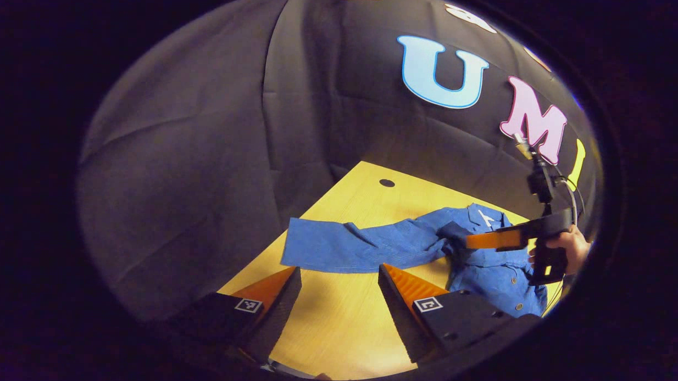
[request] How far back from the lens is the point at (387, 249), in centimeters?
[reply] Roughly 32.7cm.
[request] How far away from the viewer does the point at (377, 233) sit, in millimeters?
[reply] Estimated at 367mm.
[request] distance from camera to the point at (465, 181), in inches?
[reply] That's 21.5in.
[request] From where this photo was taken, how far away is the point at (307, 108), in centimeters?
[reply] 55.6cm, roughly.
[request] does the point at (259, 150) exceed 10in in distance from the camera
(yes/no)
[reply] yes
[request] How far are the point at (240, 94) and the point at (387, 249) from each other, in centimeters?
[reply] Estimated: 62.0cm.
